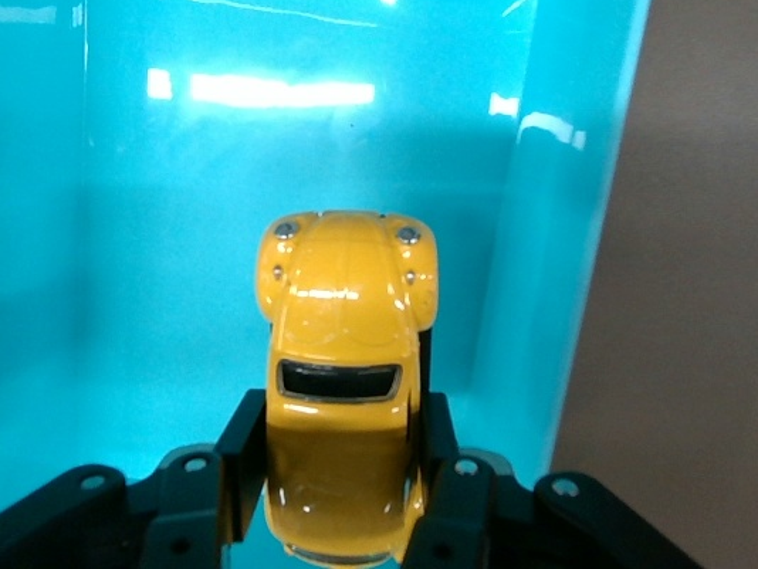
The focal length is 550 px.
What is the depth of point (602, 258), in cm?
29.4
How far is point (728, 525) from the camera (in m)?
0.328
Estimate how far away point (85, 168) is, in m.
0.282
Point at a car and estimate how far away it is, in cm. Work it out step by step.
Location: (348, 278)
Endpoints: (267, 388), (420, 388)
Size in the image = 420 - 267 = 153 px
True size: about 3.8 cm
Depth = focal length * true size / size in the image = 550 * 3.8 / 153 = 13.7 cm
